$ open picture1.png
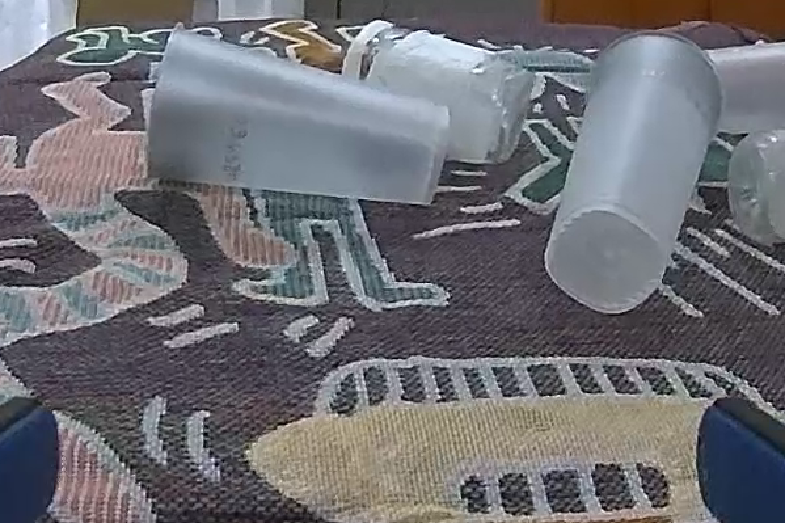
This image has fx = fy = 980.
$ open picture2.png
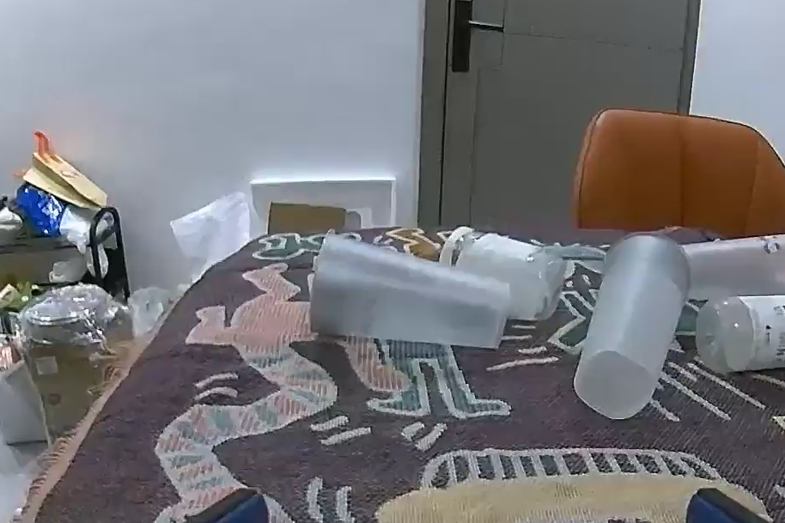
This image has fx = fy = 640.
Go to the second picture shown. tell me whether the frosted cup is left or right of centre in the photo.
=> Right
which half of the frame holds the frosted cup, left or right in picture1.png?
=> Right
